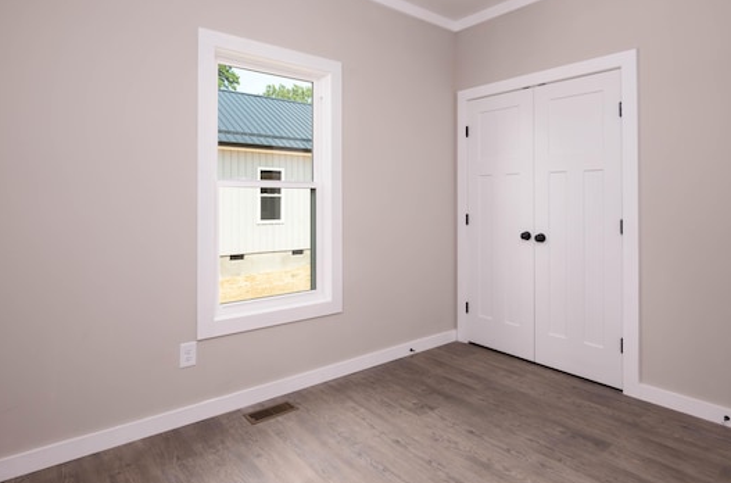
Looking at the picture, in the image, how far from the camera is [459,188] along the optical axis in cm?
393

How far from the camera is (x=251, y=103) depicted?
295cm

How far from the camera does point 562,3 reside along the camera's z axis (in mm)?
3134

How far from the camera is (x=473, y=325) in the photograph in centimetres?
389

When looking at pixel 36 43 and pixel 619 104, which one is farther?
pixel 619 104

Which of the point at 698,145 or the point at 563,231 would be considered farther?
the point at 563,231

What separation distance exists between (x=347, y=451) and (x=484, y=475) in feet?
2.20

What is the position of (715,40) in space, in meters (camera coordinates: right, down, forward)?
(1.94, -1.11, 2.44)

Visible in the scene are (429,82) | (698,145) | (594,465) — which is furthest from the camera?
(429,82)

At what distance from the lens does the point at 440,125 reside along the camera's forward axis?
3853 millimetres

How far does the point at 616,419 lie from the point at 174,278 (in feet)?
8.53

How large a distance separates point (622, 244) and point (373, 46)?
2235 mm

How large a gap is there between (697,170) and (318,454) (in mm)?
2590

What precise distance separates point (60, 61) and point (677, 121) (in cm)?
329

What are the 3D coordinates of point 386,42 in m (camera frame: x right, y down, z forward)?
(0.16, -1.52, 3.47)

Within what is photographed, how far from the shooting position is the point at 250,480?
6.71ft

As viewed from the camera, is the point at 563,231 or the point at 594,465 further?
the point at 563,231

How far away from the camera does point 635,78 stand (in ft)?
9.05

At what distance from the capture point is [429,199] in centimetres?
380

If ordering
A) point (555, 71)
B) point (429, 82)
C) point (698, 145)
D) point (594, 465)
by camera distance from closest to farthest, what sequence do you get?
point (594, 465) < point (698, 145) < point (555, 71) < point (429, 82)

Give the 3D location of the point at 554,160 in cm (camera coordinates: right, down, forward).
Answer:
(137, -59, 323)

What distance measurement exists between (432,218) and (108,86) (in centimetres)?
244

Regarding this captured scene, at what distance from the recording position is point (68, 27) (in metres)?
2.22
